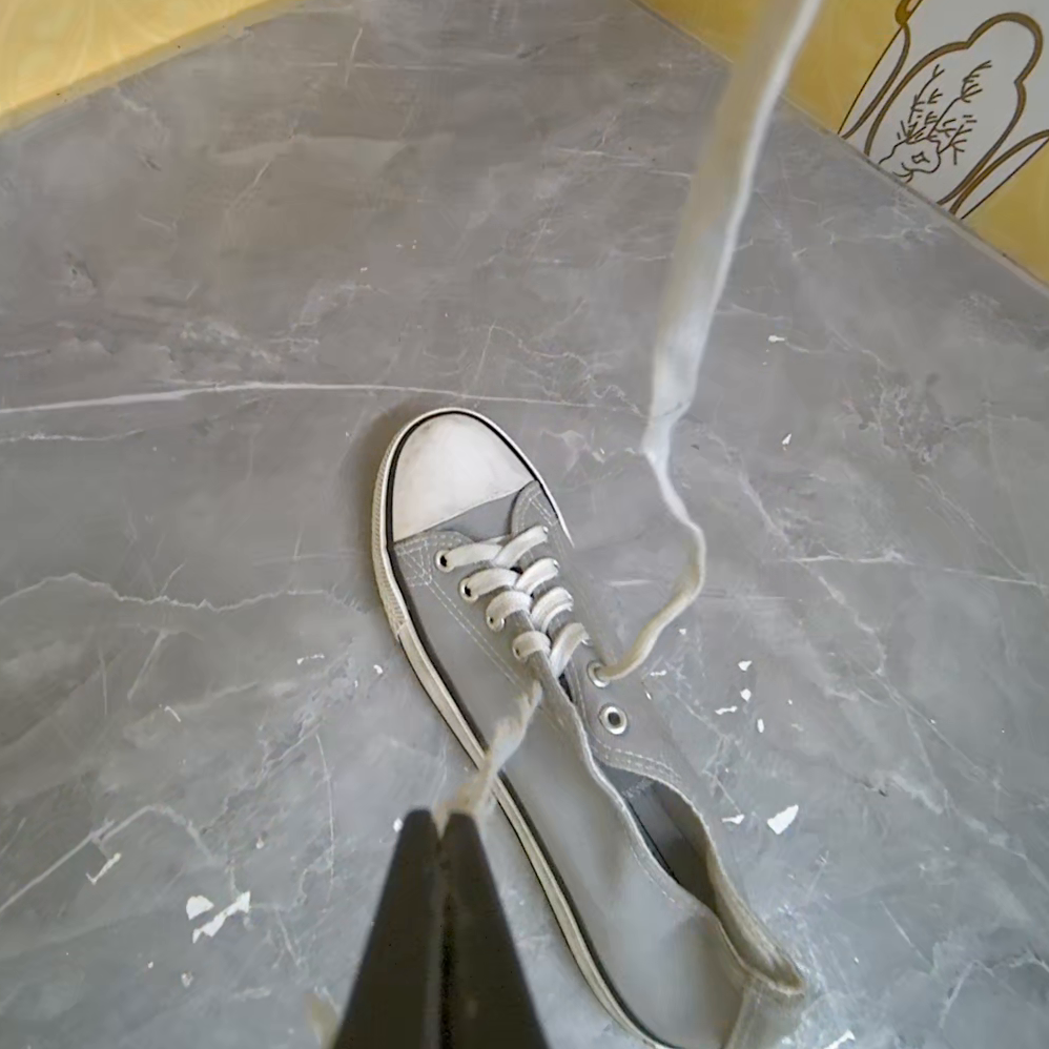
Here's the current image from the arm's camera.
Q1. Determine the physical width of the white toe cap near (459,465). (in metres)
A1. 0.059

Q2. camera to the grey sneaker near (495,618) distance pls
(in metres)
A2. 0.292

Q3. How far apart are the grey sneaker near (495,618) and the white toe cap near (459,465) in real space, point to point, in metres?
A3. 0.067

